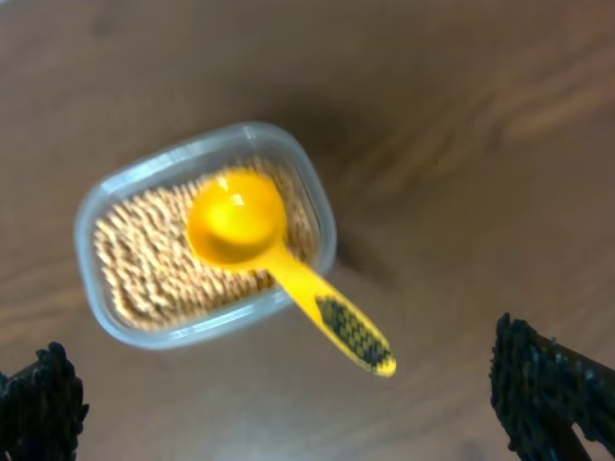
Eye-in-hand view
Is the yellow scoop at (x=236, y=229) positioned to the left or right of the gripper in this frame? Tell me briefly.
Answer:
To grasp the yellow scoop at (x=236, y=229), the jaws have to slide left.
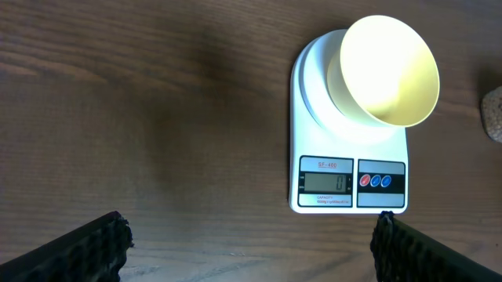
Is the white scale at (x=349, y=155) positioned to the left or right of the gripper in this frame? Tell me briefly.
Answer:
To grasp the white scale at (x=349, y=155), the jaws have to slide right.
